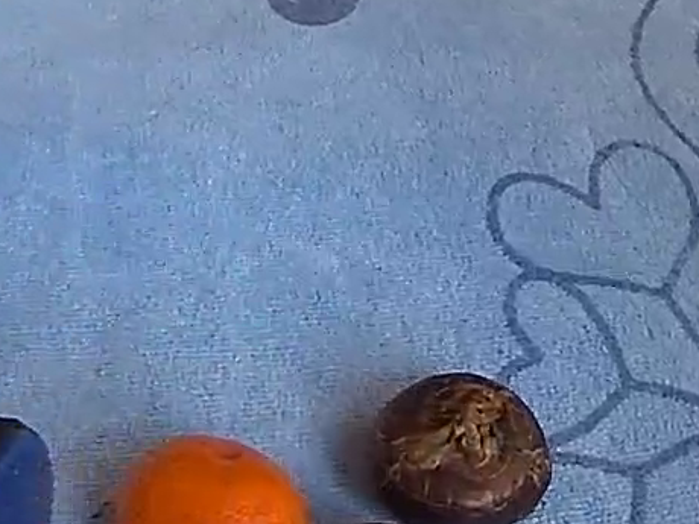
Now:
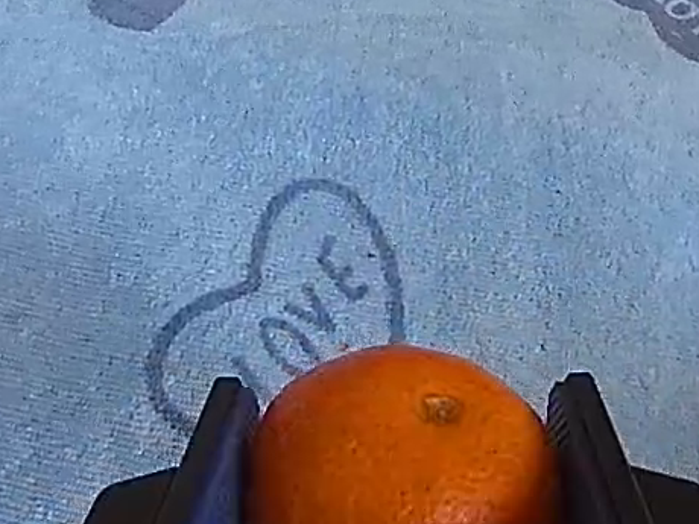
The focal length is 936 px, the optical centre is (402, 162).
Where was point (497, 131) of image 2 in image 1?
[67, 157]
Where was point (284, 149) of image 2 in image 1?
out of view
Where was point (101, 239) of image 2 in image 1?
out of view
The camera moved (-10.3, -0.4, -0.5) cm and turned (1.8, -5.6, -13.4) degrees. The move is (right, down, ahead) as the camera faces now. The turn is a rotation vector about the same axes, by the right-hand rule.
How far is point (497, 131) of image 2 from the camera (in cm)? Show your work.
In image 1: (67, 157)
Lens distortion: too large to triangulate
Depth ≈ 28.9 cm
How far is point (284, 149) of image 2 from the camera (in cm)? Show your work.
In image 1: out of view, so can't triangulate
Depth ≈ 26.0 cm
